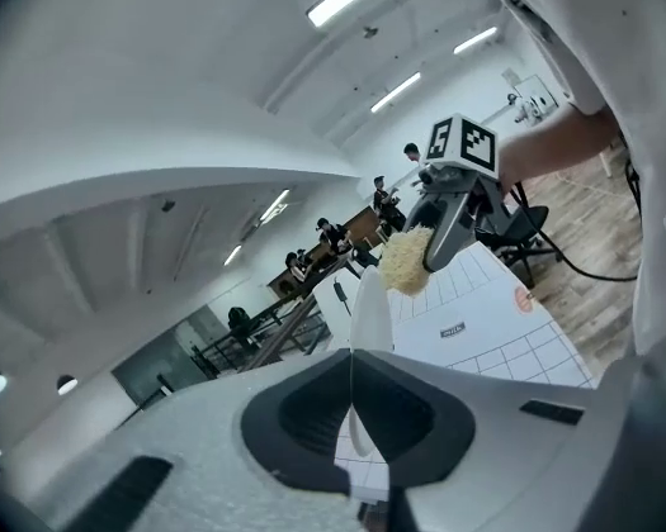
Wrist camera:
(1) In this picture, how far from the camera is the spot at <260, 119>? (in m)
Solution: Depth: 2.11 m.
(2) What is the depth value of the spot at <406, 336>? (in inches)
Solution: About 27 in from the camera.
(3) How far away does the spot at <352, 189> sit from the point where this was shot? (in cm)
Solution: It's 477 cm away.
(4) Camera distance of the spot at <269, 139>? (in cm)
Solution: I'd estimate 203 cm.
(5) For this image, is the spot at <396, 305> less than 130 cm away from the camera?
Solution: Yes
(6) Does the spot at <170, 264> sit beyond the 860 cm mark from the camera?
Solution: No
